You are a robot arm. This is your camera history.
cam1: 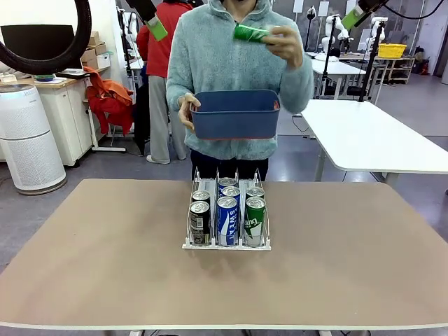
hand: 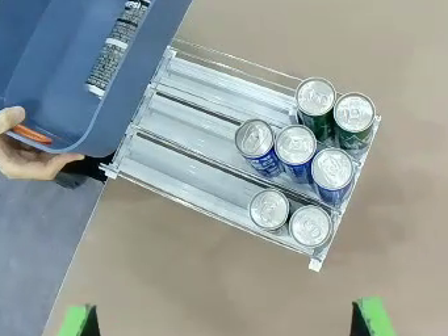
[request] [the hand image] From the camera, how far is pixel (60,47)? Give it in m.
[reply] 0.577 meters
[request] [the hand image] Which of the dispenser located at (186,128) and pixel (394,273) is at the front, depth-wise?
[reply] pixel (394,273)
